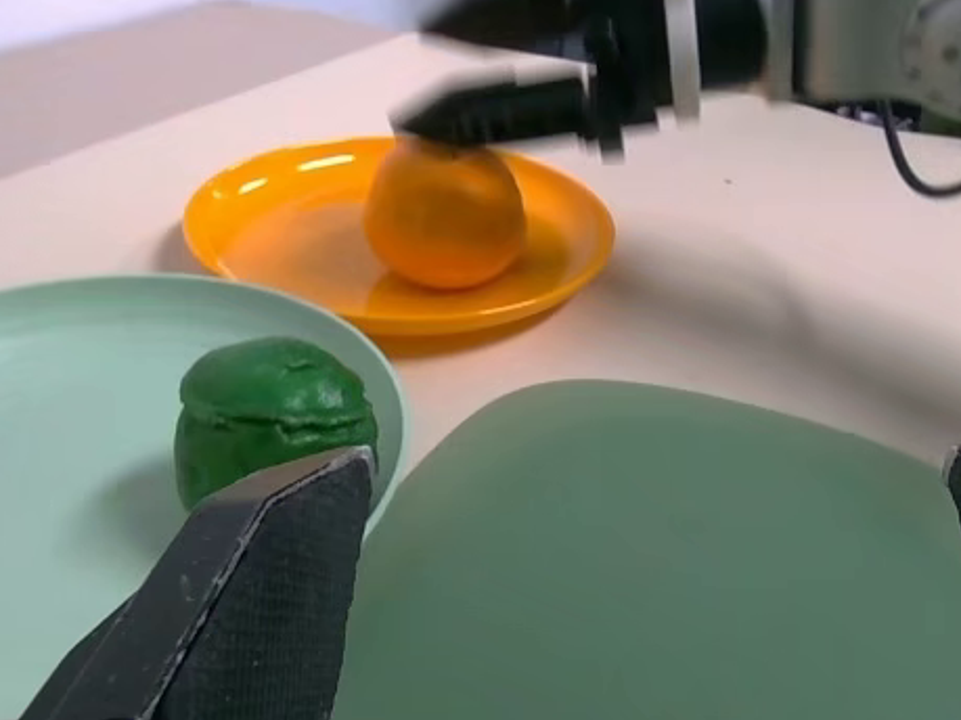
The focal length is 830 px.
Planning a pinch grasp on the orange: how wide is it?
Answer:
To grasp the orange, the gripper must open about 7.0 centimetres.
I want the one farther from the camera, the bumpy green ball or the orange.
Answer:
In this photo, of the bumpy green ball and the orange, the more distant one is the orange.
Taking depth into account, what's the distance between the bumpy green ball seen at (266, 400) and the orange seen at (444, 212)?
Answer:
distance from the bumpy green ball seen at (266, 400) to the orange seen at (444, 212) is roughly 15.0 centimetres
